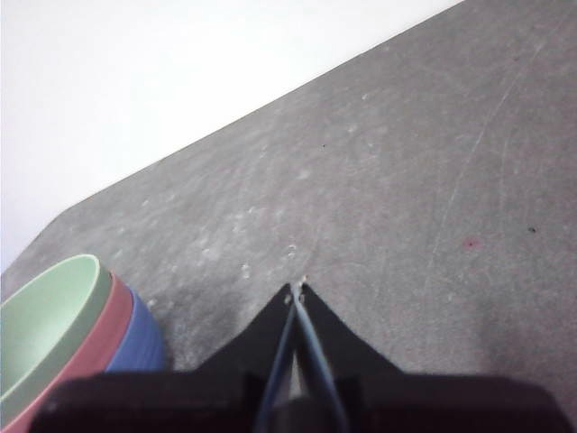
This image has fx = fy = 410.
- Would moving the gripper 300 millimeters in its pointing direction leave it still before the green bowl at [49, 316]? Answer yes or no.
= no
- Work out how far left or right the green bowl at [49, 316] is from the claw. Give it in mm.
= left: 207
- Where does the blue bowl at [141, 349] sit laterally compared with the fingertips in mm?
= left: 104
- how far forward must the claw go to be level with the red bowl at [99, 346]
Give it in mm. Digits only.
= 96
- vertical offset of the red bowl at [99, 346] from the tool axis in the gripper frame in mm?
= down: 90
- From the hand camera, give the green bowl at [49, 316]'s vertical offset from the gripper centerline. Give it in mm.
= down: 130
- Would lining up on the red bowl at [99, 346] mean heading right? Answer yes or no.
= no
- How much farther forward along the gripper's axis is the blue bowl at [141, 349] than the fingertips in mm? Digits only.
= 119
